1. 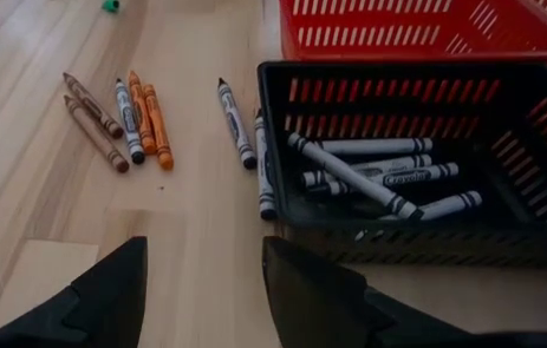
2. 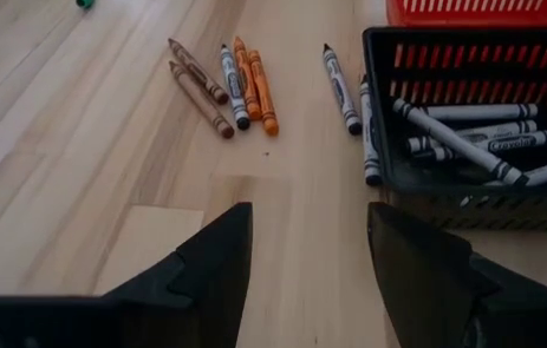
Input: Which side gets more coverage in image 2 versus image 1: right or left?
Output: Left
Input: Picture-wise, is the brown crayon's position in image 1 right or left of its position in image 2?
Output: Left
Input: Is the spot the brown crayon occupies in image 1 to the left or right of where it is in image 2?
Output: Left
